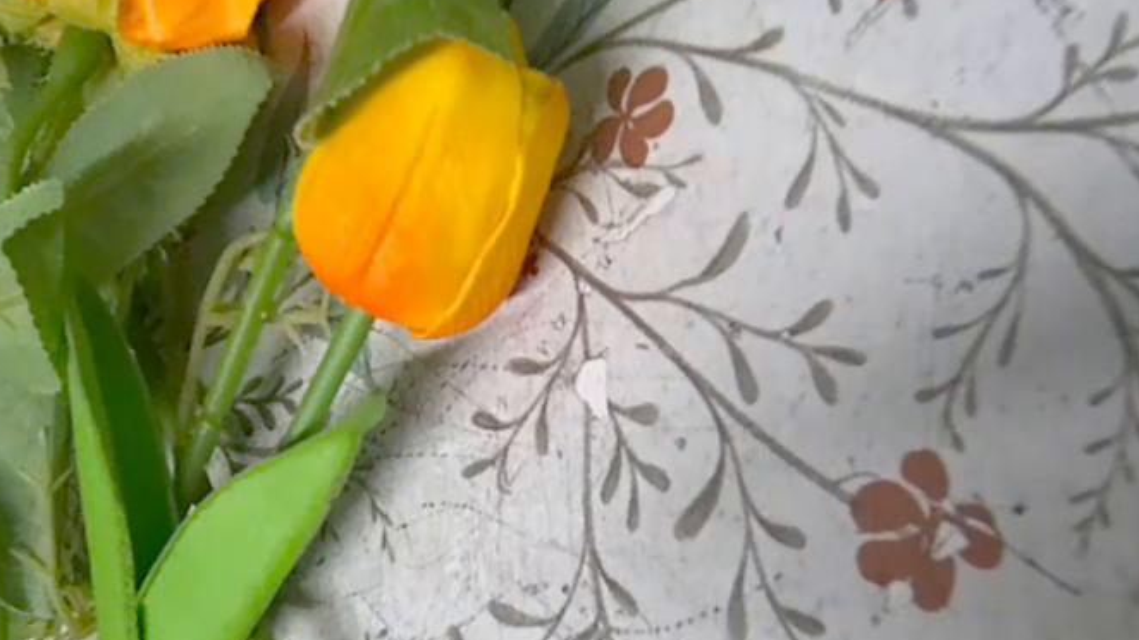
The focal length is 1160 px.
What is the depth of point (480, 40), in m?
0.15
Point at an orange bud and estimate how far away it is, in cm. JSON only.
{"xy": [430, 167], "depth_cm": 16.8}
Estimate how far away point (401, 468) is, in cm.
20.8
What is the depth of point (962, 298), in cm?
14.6
